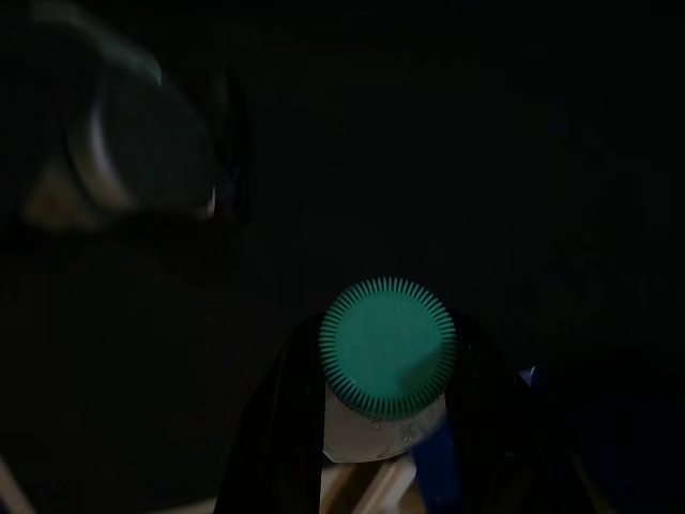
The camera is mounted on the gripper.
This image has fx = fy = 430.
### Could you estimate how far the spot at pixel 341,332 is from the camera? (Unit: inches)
It's roughly 3in from the lens.

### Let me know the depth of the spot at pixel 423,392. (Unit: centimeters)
8cm or so.

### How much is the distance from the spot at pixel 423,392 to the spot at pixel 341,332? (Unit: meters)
My estimate is 0.02m.

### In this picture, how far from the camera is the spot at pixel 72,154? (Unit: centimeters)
Roughly 22cm.

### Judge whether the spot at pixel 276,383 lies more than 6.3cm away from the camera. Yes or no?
yes

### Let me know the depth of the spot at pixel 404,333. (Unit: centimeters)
Its depth is about 9cm.

